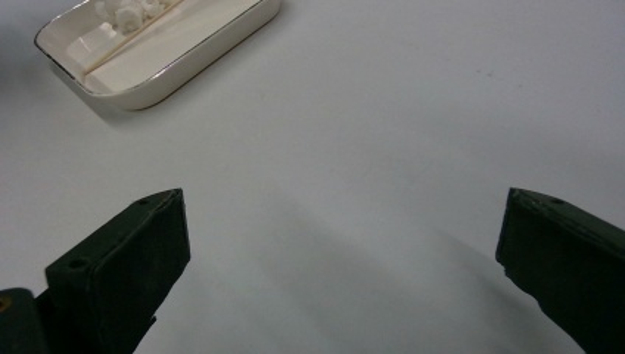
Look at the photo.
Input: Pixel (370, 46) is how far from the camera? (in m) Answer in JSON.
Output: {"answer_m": 0.185}
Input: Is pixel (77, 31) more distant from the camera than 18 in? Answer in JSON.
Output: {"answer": false}
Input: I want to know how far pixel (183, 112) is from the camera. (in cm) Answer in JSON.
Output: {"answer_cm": 18.1}
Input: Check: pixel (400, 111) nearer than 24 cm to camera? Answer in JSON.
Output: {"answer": true}
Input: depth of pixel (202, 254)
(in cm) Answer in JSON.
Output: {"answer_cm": 12.8}
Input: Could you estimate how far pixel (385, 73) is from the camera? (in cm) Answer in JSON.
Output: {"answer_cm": 16.9}
